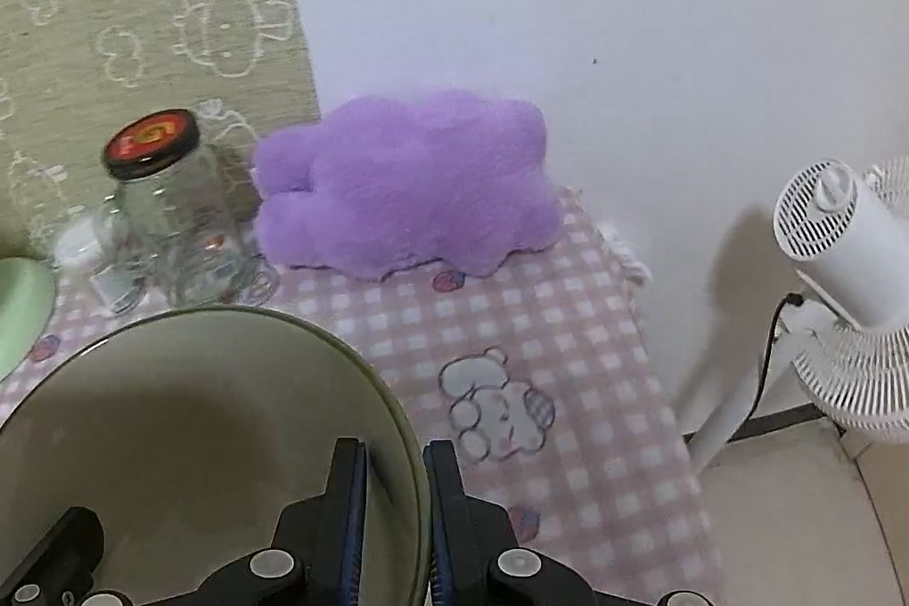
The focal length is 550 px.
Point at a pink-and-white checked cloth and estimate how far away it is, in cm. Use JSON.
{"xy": [539, 345], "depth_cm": 35.6}
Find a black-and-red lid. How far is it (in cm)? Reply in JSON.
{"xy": [159, 140], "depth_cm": 32.1}
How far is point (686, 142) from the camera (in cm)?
44.7
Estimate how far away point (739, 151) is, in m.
0.453
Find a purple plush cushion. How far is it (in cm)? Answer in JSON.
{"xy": [366, 192], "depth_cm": 36.8}
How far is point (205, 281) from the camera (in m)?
0.394
